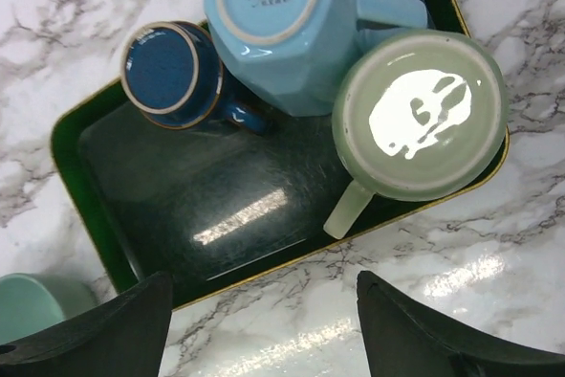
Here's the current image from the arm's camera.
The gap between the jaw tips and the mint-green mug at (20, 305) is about 29.8 cm.
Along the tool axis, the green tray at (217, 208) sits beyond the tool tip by 13.0 cm.
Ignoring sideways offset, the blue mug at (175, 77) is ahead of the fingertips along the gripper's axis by 12.1 cm.
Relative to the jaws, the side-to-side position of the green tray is 4.3 cm left.
